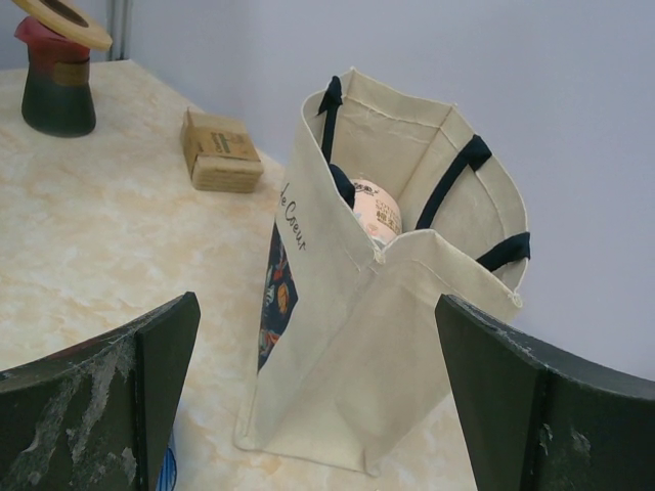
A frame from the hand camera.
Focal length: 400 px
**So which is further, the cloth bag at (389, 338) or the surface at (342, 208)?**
It's the cloth bag at (389, 338).

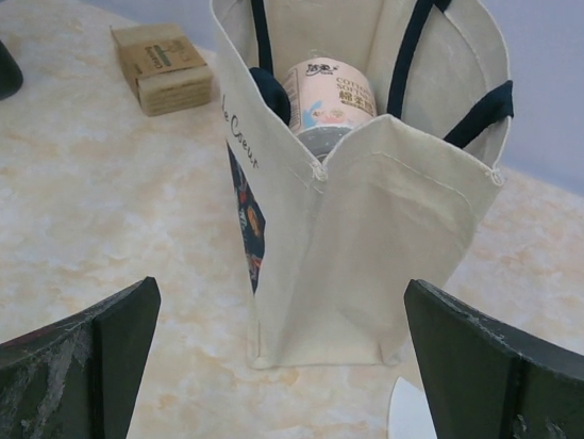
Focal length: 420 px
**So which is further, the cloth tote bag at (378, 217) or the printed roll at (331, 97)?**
It's the printed roll.

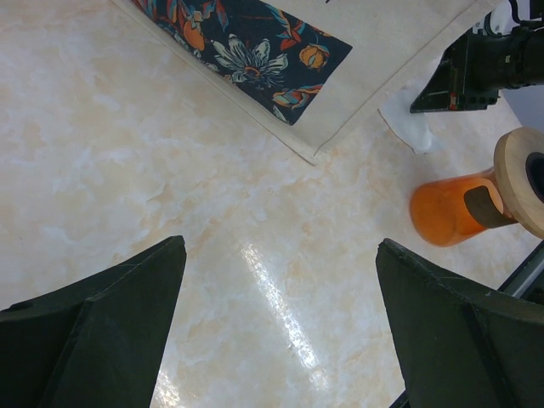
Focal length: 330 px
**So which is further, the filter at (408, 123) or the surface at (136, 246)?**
It's the filter at (408, 123).

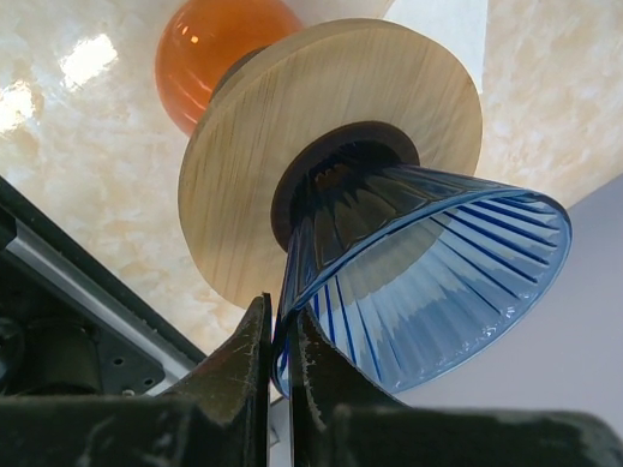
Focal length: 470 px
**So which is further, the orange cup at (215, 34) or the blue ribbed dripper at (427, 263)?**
It's the orange cup.

